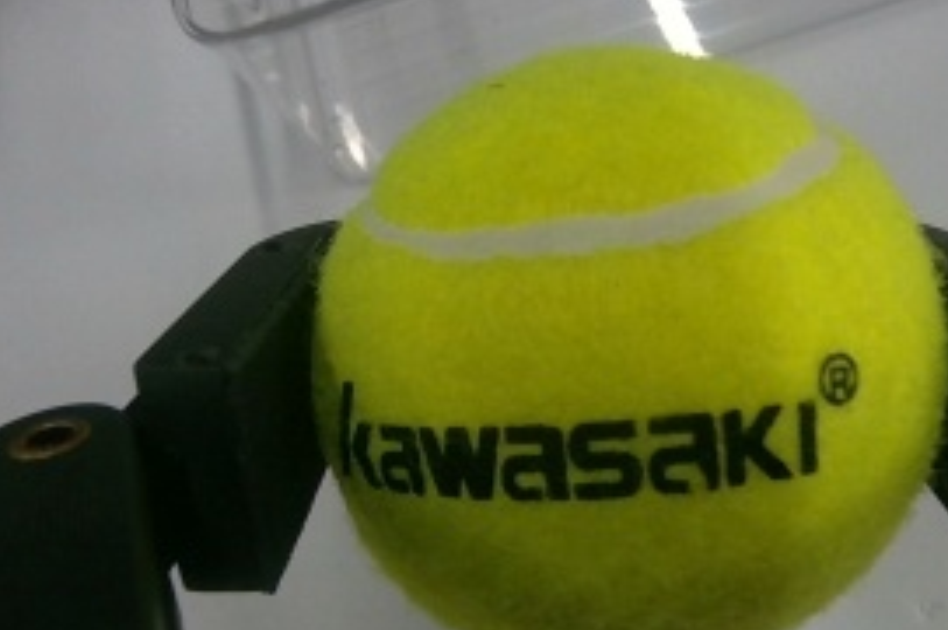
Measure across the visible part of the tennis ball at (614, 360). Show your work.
Real size ≈ 6.4 cm
Opposite edges: (316, 360), (946, 360)
Size in pixels = 946 - 316 = 630 px
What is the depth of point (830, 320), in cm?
6.7
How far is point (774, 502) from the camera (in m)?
0.065
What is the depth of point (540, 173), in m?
0.071
